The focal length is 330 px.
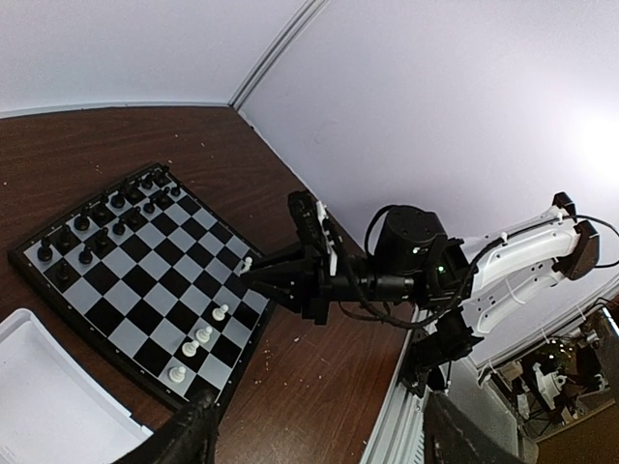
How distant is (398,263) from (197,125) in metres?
0.53

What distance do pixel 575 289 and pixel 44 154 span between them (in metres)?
1.10

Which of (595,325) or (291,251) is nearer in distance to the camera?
(291,251)

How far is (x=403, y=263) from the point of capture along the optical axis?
1.124ft

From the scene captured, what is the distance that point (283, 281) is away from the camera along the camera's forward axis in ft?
1.19

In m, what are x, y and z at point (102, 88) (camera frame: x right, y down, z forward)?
(-0.392, -0.276, 0.454)

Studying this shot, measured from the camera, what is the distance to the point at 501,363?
0.77 m

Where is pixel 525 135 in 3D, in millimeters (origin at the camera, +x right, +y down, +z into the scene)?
(463, -236, 603)

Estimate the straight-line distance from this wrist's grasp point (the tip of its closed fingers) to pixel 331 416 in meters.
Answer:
0.36

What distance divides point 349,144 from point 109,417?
0.73m

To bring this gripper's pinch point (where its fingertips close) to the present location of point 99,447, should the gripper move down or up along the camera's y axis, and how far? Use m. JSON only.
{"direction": "down", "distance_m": 0.128}

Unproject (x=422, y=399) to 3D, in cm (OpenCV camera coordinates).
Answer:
(19.8, 30.3, 55.3)

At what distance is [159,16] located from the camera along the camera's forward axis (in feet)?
1.40

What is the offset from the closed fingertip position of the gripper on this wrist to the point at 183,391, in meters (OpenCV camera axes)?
(-0.137, 0.097, 0.190)

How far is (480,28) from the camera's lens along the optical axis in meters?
0.57

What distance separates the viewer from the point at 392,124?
0.72 m

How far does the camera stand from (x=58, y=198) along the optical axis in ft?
1.03

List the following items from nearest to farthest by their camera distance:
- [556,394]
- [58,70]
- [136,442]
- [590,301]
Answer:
[136,442], [58,70], [590,301], [556,394]

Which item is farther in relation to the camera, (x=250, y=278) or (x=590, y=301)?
(x=590, y=301)

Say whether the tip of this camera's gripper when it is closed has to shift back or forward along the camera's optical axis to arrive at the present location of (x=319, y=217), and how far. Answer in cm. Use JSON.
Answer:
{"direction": "forward", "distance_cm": 23.6}

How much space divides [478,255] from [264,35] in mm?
698

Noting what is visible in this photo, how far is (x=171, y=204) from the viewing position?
0.43 meters

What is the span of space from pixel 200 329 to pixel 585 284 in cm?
85.2

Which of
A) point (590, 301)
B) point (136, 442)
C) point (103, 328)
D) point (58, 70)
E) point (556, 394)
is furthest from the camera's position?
point (556, 394)

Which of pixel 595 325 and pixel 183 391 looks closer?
pixel 183 391

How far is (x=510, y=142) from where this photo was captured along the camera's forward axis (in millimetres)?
623

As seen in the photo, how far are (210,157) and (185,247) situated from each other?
0.854ft
